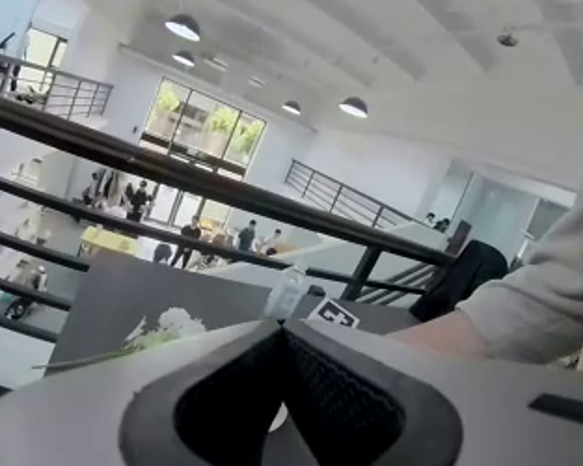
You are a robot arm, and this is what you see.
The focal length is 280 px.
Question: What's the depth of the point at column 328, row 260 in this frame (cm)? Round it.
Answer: 292 centimetres.

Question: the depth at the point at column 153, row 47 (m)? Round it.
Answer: Roughly 5.51 metres from the viewpoint.

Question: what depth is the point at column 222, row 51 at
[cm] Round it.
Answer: It's roughly 593 centimetres from the lens.

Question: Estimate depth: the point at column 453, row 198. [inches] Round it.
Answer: It's 203 inches away.

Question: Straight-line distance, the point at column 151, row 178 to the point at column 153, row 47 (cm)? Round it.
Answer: Approximately 708 centimetres.

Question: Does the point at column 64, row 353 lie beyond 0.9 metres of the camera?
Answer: No

